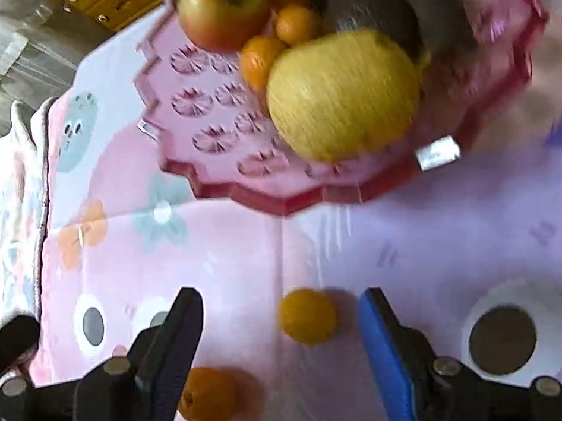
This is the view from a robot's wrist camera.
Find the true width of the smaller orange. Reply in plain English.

Probably around 1.4 inches.

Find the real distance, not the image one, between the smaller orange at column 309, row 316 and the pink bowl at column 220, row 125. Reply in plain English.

Straight line: 5.3 inches.

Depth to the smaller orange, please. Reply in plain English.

Estimated at 7.5 inches.

